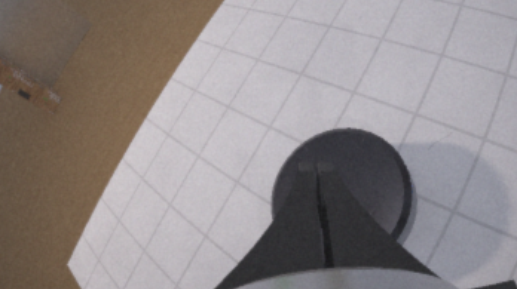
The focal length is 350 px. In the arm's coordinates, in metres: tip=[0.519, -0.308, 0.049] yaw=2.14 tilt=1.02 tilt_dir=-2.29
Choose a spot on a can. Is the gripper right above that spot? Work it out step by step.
Can: at (361, 174)
Going straight down, the gripper lands at: (342, 193)
Error right in the image ≈ 0.012 m
Error up in the image ≈ 0.009 m
Image right, in the arm's axes = (cos(yaw), sin(yaw)) = (cos(2.14), sin(2.14)) = (-0.539, 0.842)
Image up, in the arm's axes = (-sin(yaw), cos(yaw)) = (-0.842, -0.539)
Move = error right * image right + error up * image up = 0.012 * (-0.539, 0.842) + 0.009 * (-0.842, -0.539) = (-0.014, 0.005) m
Target = tip + move = (0.519, -0.308) + (-0.014, 0.005) = (0.505, -0.303) m
Distance to move = sqrt((-0.014)^2 + 0.005^2) = 0.015 m
Lined up (within 0.02 m)? 0.015 < 0.02, so yes
